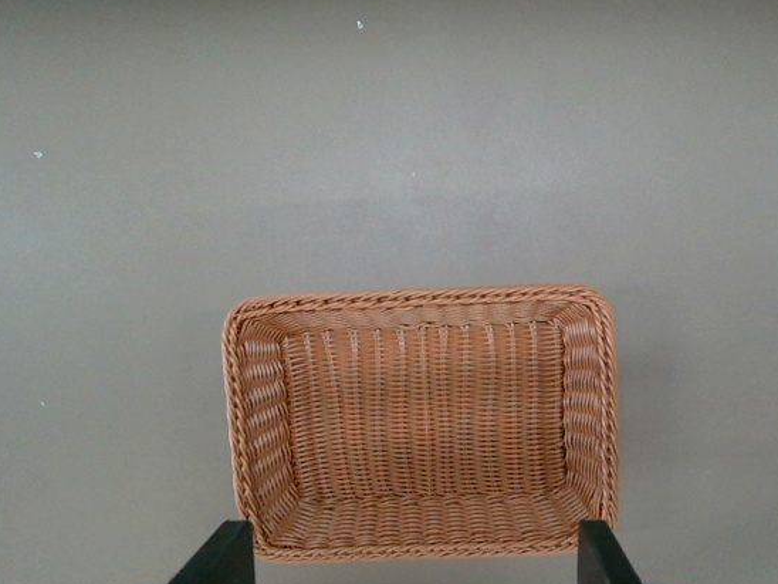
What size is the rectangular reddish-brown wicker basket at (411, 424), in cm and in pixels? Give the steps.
Actual size ≈ 34.0 cm
Edge pixels: (230, 430), (615, 417)
Size in pixels = √((615 − 230)² + (430 − 417)²) = 385 px
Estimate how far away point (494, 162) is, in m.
0.528
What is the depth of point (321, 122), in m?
0.525
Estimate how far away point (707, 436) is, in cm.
55.4
